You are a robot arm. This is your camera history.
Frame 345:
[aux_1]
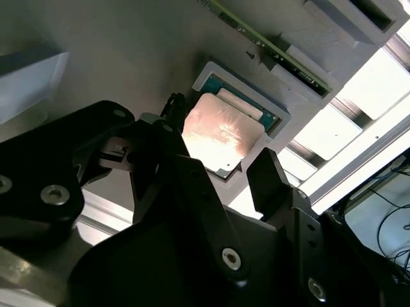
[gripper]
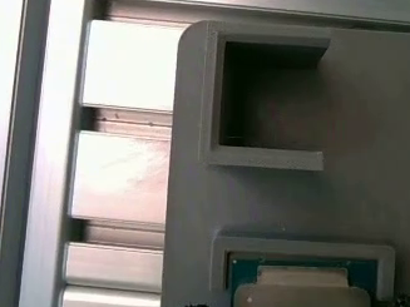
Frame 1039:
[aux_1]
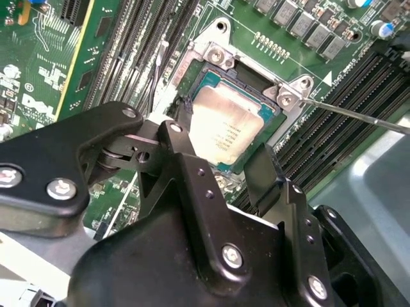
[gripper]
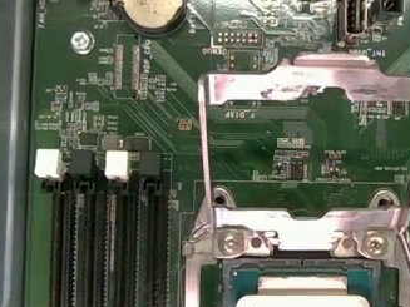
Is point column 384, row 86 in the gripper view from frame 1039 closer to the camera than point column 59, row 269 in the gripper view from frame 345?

yep

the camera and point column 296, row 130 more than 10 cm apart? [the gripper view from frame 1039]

yep

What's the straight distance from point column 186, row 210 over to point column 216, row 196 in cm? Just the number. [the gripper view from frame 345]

1.1

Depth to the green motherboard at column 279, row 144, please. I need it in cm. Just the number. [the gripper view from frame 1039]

16.5

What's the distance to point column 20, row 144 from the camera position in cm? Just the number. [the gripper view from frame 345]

18.7

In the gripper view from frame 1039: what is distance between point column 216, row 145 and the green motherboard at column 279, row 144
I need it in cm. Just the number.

2.1

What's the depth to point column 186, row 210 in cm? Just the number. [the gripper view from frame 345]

17.2

